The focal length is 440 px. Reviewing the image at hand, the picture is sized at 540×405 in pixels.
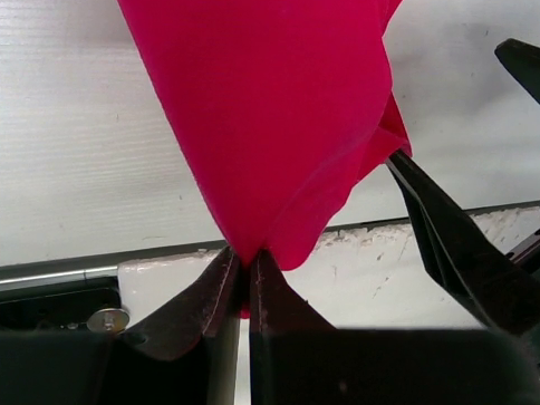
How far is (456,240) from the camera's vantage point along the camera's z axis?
183 millimetres

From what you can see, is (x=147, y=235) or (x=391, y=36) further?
(x=147, y=235)

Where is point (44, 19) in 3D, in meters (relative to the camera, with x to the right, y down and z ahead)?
(-0.098, -0.079, 0.186)

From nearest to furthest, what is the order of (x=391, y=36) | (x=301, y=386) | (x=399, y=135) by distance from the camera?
(x=301, y=386), (x=399, y=135), (x=391, y=36)

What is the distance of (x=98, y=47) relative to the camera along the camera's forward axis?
0.657 feet

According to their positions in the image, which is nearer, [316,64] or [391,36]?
[316,64]

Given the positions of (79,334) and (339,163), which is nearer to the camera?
(79,334)

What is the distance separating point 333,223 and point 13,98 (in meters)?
0.222

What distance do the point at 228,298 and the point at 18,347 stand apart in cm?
6.6

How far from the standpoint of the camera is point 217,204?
0.448 feet

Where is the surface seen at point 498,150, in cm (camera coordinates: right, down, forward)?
(17.4, -4.0, 33.2)

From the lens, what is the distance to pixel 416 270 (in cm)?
40.3

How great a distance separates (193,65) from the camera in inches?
5.78

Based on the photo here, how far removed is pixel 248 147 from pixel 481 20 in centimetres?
19.3

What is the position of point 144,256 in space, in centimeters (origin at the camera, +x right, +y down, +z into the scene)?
(-8.5, 3.6, 29.5)

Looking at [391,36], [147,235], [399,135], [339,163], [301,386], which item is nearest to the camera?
[301,386]

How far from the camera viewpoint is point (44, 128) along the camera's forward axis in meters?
0.217

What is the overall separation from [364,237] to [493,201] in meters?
0.122

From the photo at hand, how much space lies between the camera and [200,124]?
143 mm

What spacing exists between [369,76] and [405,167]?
0.061 metres

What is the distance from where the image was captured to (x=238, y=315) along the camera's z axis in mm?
90

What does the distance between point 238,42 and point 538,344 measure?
0.139 metres

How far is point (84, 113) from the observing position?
0.218 m
